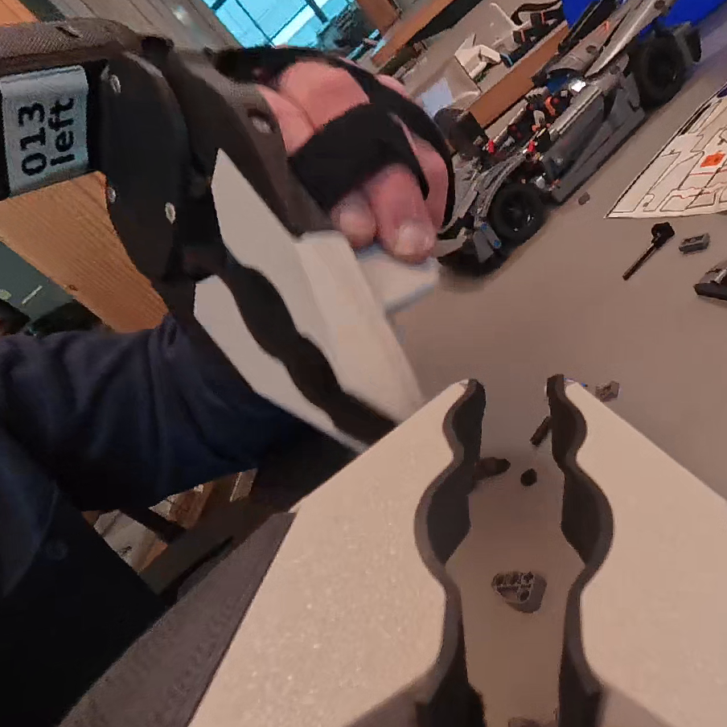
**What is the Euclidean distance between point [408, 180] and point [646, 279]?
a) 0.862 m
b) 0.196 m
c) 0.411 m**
b)

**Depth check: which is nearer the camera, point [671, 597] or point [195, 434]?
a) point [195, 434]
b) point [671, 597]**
b)

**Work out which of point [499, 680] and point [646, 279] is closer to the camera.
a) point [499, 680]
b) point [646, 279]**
a)

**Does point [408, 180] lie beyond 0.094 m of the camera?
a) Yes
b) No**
a)

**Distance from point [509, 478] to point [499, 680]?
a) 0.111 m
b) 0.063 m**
a)

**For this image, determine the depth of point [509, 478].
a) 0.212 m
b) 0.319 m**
b)

